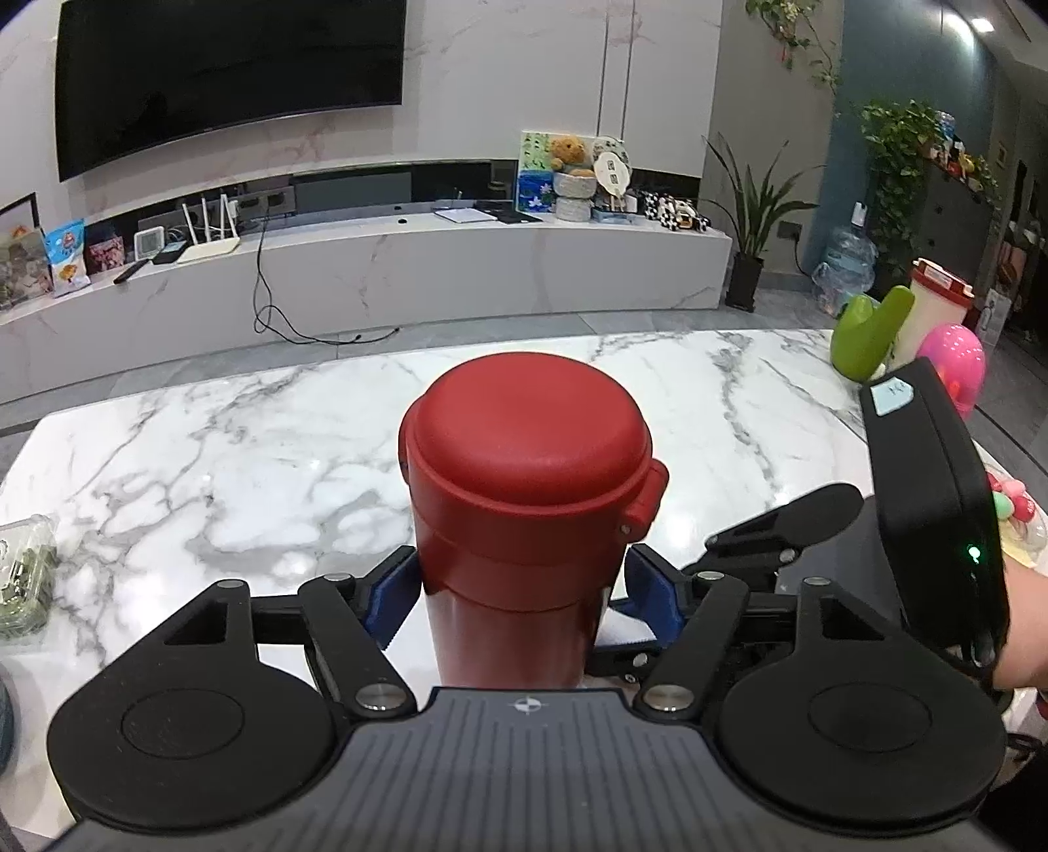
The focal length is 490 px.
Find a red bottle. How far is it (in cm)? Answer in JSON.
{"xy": [529, 468], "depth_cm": 9.2}
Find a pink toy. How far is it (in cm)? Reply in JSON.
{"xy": [940, 341], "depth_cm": 33.9}
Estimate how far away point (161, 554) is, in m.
0.250
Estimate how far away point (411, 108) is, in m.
1.218
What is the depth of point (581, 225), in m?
1.431
